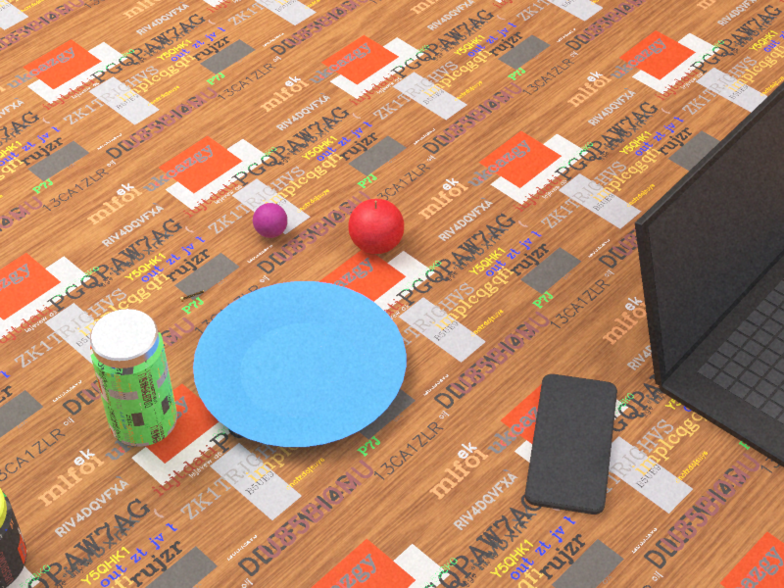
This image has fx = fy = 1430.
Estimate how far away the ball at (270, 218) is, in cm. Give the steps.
Actual size ≈ 3.8 cm
Edge pixels: (270, 203), (270, 237)
Size in pixels = 237 − 203 = 34 px
Depth = focal length × actual size / size in pixels = 1430 × 3.8 / 34 = 159.8 cm
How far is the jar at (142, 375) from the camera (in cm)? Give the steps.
Actual size ≈ 6.7 cm
Edge pixels: (99, 386), (167, 369)
Size in pixels = √((167 − 99)² + (386 − 369)²) = 70 px
Depth = focal length × actual size / size in pixels = 1430 × 6.7 / 70 = 136.9 cm
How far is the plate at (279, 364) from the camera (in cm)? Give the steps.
Actual size ≈ 21.8 cm
Edge pixels: (194, 364), (405, 364)
Size in pixels = 405 − 194 = 211 px
Depth = focal length × actual size / size in pixels = 1430 × 21.8 / 211 = 147.7 cm
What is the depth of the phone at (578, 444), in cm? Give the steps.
Actual size ≈ 7.7 cm
Edge pixels: (533, 438), (611, 449)
Size in pixels = √((611 − 533)² + (449 − 438)²) = 79 px
Depth = focal length × actual size / size in pixels = 1430 × 7.7 / 79 = 139.4 cm
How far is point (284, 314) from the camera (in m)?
1.538
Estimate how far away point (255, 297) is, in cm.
154.1
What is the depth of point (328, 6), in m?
1.909
